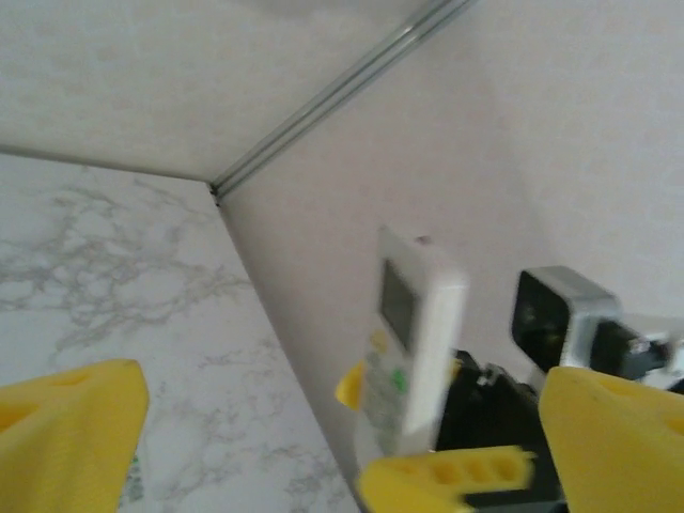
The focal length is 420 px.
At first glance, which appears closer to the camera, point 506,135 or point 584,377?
point 584,377

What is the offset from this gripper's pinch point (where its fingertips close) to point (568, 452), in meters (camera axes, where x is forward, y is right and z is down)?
(-0.011, 0.045, 0.011)

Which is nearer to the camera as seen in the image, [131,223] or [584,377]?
[584,377]

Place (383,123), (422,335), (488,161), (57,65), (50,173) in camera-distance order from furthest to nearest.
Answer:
1. (383,123)
2. (488,161)
3. (50,173)
4. (57,65)
5. (422,335)

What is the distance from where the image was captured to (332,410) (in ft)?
2.66

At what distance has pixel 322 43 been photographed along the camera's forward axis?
2.111ft

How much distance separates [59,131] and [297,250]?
43.8cm

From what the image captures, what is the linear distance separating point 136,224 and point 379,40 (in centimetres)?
50.2

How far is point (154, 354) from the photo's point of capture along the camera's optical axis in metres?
0.56

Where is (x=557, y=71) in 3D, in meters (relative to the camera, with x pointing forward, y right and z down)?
(0.636, 0.333, -0.282)

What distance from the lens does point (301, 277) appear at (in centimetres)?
84.0

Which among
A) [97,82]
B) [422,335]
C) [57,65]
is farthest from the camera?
[97,82]

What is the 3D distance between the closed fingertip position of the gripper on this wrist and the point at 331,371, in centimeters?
76.0

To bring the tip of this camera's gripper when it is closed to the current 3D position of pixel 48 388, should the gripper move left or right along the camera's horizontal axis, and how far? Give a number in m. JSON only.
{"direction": "left", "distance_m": 0.055}

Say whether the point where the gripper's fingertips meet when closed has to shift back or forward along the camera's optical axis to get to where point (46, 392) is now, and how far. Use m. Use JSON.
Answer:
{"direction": "back", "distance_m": 0.020}

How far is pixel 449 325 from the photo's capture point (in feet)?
0.45

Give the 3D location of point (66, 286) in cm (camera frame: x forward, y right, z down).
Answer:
(50.7, -33.5, 3.9)

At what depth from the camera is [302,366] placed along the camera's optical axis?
83.6cm

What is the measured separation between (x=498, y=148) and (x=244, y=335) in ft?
1.73

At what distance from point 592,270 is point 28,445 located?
710mm

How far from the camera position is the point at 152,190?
0.71 m

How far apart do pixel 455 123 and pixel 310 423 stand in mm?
582

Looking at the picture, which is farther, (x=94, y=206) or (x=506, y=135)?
(x=506, y=135)

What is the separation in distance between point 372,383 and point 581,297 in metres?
0.10

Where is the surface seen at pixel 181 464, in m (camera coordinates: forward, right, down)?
(0.516, -0.198, 0.261)

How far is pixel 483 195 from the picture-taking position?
690 mm

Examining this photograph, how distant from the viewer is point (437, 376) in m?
0.15
